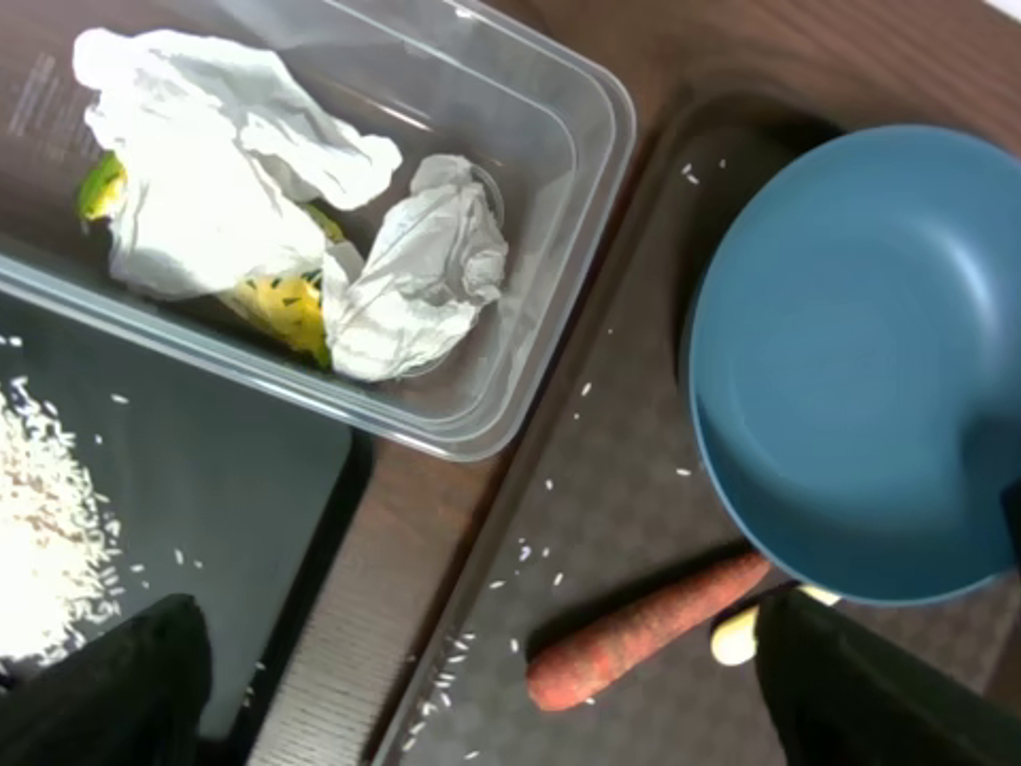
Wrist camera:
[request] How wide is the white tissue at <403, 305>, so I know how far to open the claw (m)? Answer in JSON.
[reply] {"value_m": 0.049}
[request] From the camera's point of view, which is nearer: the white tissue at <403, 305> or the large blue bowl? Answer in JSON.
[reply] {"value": "white tissue"}
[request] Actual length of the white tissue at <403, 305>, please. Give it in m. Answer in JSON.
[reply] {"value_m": 0.087}
